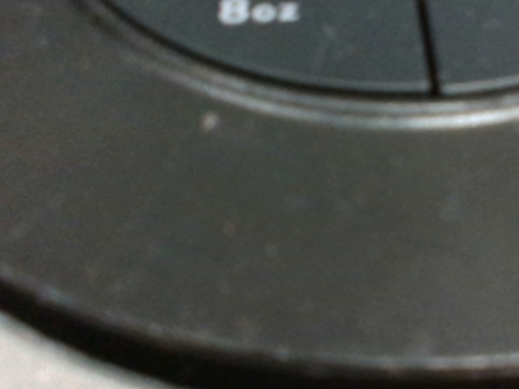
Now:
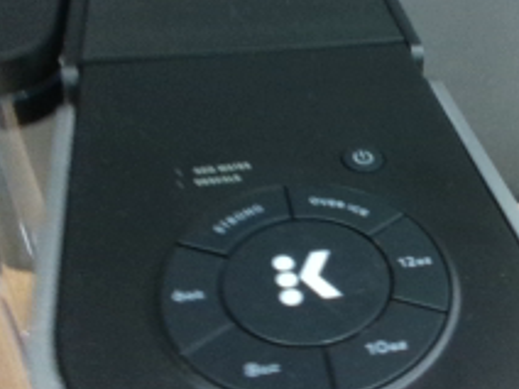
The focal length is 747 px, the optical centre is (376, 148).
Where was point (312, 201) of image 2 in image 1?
out of view
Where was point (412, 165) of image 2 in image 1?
out of view
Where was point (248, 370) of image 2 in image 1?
[227, 12]
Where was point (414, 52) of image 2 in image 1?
out of view
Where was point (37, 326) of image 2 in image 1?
out of view
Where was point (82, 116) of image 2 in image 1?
out of view
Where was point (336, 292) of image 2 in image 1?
out of view
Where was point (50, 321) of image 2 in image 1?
out of view
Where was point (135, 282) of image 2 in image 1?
out of view
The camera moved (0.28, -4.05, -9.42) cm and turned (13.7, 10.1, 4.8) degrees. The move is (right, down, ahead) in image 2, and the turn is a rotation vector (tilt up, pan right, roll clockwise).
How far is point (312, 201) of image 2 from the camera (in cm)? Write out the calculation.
Match in image 1: out of view, so can't triangulate
Depth ≈ 19.5 cm
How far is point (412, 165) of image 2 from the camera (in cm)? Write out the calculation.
Match in image 1: out of view, so can't triangulate
Depth ≈ 21.2 cm
